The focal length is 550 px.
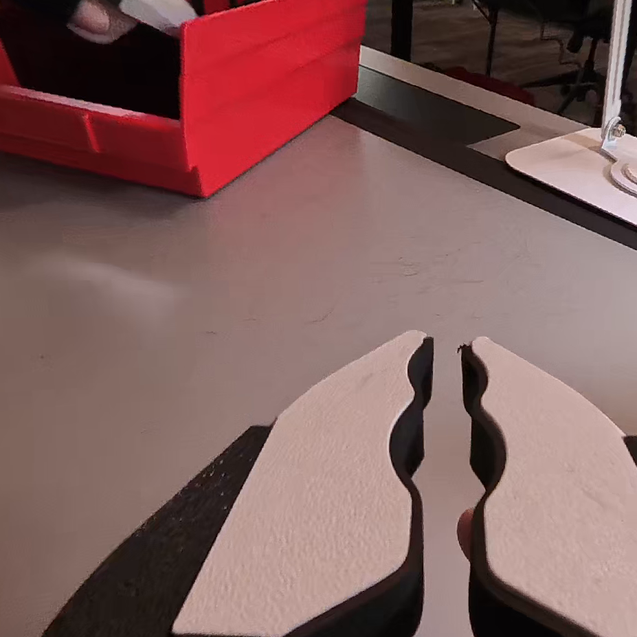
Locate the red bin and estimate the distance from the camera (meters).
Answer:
(249, 87), 0.406 meters

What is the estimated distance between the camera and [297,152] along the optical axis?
1.537 ft

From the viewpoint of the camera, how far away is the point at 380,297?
0.31 meters

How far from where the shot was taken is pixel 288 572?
0.07 m

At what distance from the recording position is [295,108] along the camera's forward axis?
18.66 inches

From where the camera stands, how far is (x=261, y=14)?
0.39 metres

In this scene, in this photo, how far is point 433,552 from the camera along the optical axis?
18.1 centimetres

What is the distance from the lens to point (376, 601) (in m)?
0.06

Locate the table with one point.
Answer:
(78, 323)

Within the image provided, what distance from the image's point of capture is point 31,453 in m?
0.24
